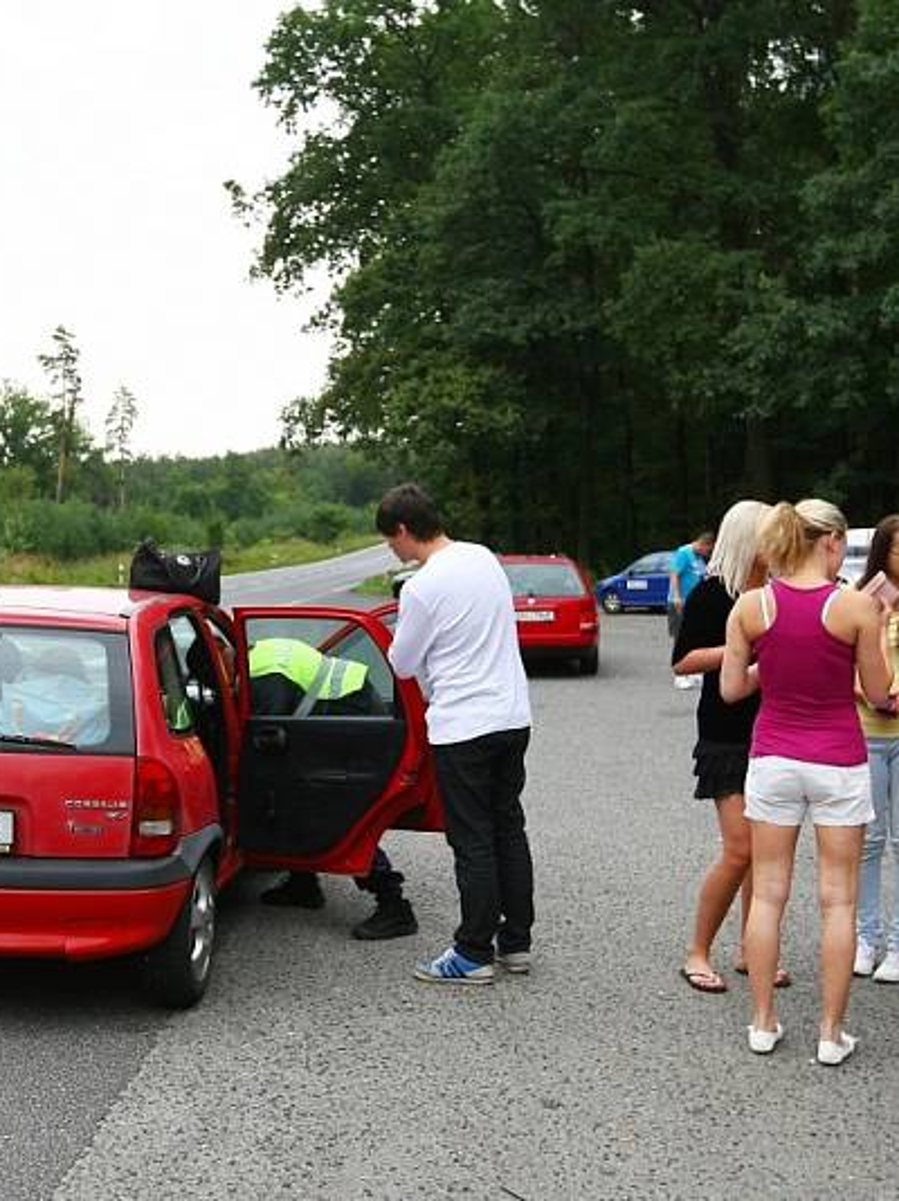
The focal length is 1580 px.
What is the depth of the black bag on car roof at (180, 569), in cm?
660.5
